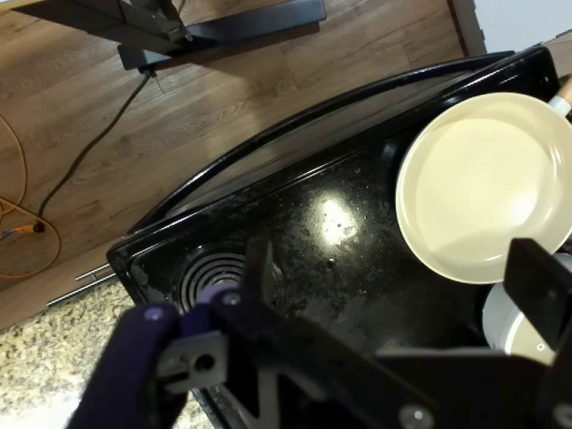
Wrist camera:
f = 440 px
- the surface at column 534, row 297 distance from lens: 5.4 in
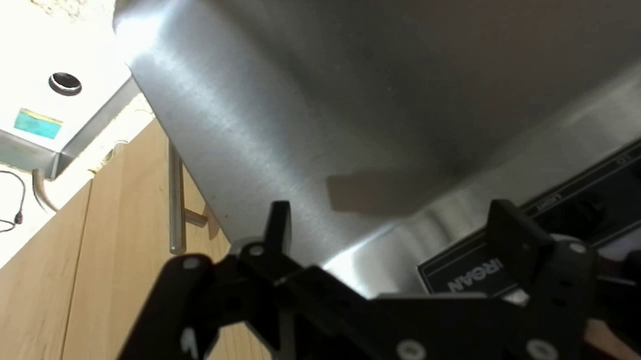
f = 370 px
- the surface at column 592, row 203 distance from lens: 6.0 in
